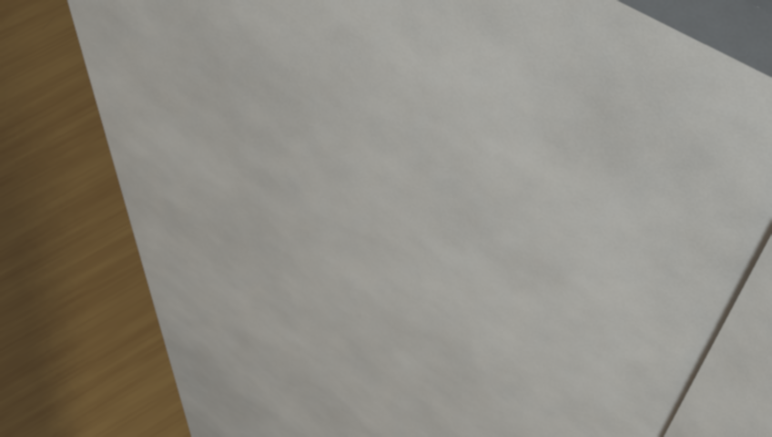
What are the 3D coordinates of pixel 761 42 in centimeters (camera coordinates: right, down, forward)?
(9.3, -4.3, 34.2)

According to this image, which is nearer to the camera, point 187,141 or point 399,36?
point 399,36

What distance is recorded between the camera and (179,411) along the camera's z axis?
101.6cm

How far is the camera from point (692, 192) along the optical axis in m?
0.39

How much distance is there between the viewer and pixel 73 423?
1009 mm

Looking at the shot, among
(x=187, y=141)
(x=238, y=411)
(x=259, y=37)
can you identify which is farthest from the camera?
(x=238, y=411)

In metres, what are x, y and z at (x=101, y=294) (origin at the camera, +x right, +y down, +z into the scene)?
(-0.218, 0.058, 1.062)

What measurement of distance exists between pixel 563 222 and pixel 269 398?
0.35 meters

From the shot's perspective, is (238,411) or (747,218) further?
(238,411)

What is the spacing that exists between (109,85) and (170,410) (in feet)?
1.62

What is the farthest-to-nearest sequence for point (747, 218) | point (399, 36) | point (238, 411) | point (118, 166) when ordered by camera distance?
point (238, 411) > point (118, 166) > point (399, 36) > point (747, 218)

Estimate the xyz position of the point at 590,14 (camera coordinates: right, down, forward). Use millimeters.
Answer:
(53, -53, 357)

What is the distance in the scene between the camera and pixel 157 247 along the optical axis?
680mm

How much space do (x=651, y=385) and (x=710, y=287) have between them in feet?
0.27

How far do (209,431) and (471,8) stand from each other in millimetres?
557

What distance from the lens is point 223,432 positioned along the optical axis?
873 mm

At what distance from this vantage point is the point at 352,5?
418 mm

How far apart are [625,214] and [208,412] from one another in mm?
489

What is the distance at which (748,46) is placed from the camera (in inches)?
13.42

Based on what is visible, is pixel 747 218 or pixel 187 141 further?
pixel 187 141

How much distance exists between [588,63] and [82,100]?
838 millimetres

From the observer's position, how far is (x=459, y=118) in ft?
1.42

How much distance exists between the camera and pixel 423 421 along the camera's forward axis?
2.142ft
